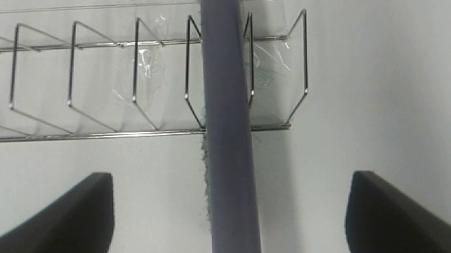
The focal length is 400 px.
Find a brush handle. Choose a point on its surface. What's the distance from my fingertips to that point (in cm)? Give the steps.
Where the fingertips would meet: pixel (230, 200), depth ≈ 12.0 cm
Brush handle: pixel (227, 116), depth ≈ 25.5 cm
Forward = object depth − fingertip depth = 25.5 − 12.0 = 13.5 cm
Right of the fingertips ≈ -0.2 cm
Down from the fingertips ≈ -1.7 cm
Straight-line distance = √(forward² + right² + down²) = √(13.5² + (-0.2)² + (-1.7)²) = 13.6 cm
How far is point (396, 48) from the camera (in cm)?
36.2
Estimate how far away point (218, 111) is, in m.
0.26
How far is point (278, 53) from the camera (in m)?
0.36
